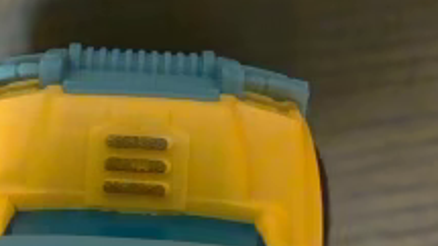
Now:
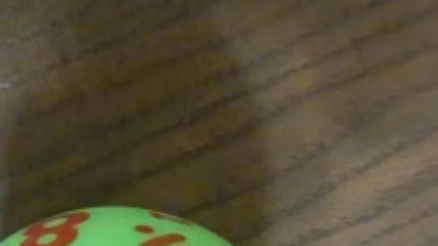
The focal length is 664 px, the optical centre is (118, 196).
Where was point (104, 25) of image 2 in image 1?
out of view
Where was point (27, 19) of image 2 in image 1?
out of view
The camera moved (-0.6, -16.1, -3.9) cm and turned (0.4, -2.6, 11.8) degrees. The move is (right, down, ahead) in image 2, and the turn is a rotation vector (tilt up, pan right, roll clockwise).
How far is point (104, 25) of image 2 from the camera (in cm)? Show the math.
In image 1: out of view, so can't triangulate
Estimated depth: about 13.0 cm
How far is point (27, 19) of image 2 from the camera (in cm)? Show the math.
In image 1: out of view, so can't triangulate
Estimated depth: about 13.0 cm
